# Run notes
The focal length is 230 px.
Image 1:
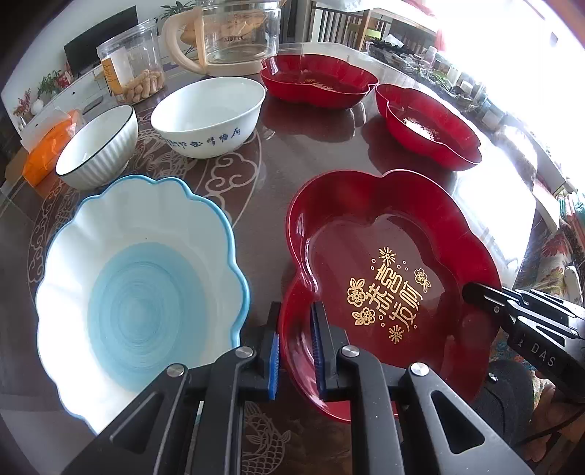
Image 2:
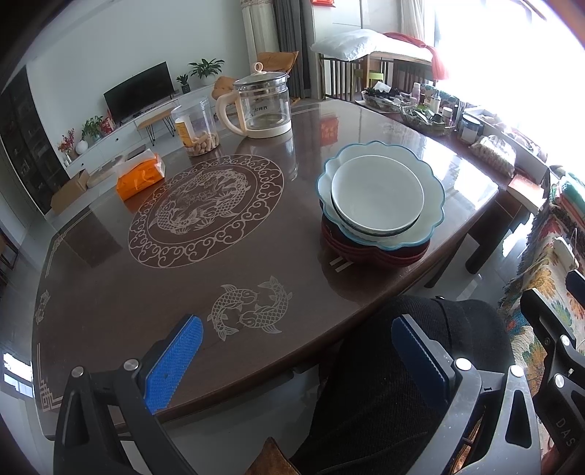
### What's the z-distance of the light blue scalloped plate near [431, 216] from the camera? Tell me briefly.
Estimated at 24.8 centimeters.

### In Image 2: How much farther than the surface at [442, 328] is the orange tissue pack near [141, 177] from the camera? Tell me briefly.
My estimate is 26.3 centimeters.

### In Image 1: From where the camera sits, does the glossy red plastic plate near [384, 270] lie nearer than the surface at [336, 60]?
yep

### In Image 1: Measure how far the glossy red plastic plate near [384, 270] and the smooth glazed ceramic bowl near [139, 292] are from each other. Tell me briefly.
They're about 18.0 centimeters apart.

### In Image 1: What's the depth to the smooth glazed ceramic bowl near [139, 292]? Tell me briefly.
Its depth is about 13.3 centimeters.

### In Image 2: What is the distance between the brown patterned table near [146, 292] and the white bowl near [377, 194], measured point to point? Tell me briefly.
My estimate is 37.1 centimeters.

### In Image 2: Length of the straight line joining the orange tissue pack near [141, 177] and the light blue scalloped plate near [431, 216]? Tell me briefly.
I get 64.2 centimeters.

